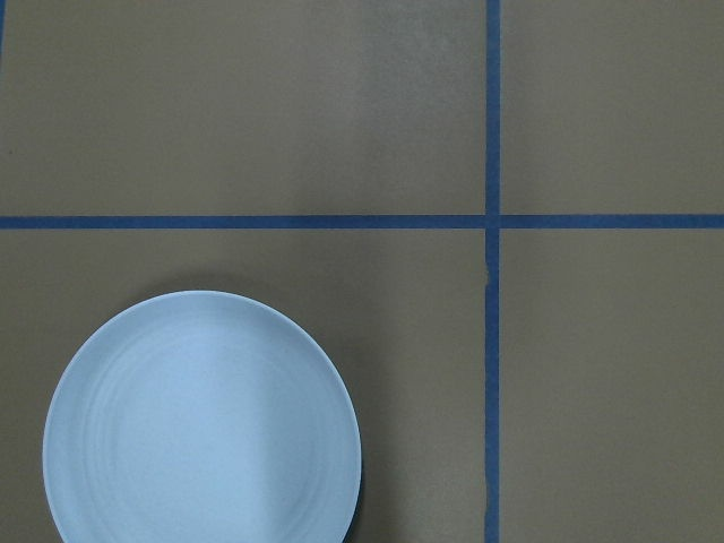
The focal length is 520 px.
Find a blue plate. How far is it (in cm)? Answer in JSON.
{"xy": [201, 423], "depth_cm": 38.9}
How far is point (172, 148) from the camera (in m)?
0.41
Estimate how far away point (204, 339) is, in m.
0.39
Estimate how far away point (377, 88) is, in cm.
39.5
